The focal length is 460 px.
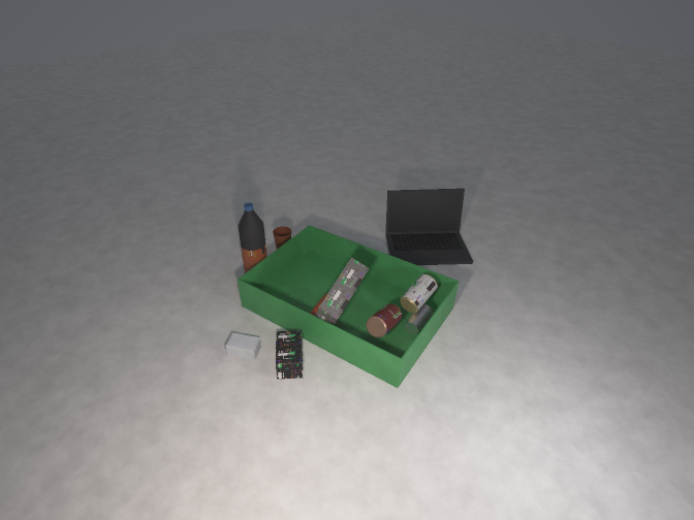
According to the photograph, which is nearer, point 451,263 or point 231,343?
point 231,343

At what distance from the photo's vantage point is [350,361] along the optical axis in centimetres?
136.8

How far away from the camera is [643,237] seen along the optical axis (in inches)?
76.62

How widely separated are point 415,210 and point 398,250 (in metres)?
0.185

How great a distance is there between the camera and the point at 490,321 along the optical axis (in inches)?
60.43

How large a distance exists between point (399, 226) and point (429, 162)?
74.3cm

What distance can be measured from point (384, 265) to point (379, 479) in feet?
2.446

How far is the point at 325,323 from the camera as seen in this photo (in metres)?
1.340

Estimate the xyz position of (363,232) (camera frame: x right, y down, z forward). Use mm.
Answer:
(67, -115, 1940)

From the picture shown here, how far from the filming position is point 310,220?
2.011 metres

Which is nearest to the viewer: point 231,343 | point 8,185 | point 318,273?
point 231,343

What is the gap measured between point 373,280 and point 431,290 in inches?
10.72

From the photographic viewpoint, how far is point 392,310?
4.607 feet

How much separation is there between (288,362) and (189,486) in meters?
0.393

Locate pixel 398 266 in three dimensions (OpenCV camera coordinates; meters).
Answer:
(0.177, 0.024, 1.613)

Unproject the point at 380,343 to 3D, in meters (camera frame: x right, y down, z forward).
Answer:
(0.104, 0.259, 1.439)

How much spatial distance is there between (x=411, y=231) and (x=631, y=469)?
1.067 m

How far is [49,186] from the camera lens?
7.323 ft

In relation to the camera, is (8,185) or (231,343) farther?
(8,185)

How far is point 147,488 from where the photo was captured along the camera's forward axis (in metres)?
1.049

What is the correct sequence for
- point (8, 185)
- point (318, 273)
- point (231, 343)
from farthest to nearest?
point (8, 185)
point (318, 273)
point (231, 343)

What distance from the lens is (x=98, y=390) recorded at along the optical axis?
4.138 ft
